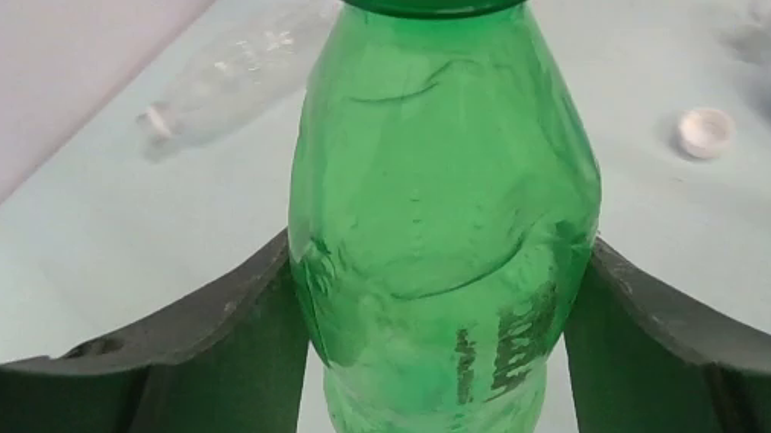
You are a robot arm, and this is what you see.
Q1. If the column index for the bottle at (255, 63) were accidentally copied from the white cap at (706, 128), would it be too small or too large, with columns numbered left to right?
A1. too large

Q2. Scanning this image left to right, as in English, would you reach the bottle at (255, 63) before or after the centre?
A2. before

Q3. If a marble started at the white cap at (706, 128) and rolled straight toward the right edge of the photo, would it cross the photo's centre line?
A3. no

